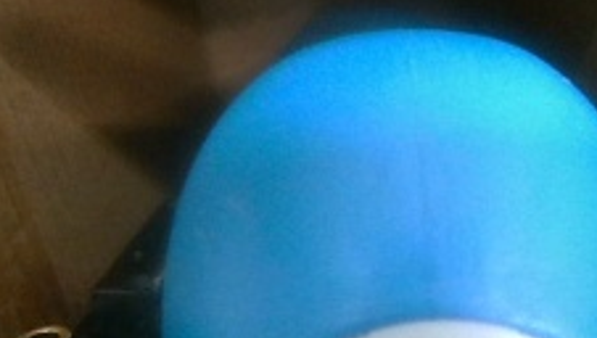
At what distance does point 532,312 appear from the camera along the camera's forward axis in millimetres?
70

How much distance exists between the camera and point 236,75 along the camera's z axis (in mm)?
208

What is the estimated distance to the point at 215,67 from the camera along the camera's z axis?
0.677 feet

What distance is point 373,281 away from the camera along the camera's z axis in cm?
7.1

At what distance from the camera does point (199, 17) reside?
0.657ft

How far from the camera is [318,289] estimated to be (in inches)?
2.83

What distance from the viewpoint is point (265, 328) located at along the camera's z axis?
7.3cm

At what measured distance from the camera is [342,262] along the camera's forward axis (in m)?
0.07

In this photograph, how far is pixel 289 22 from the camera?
0.663 feet
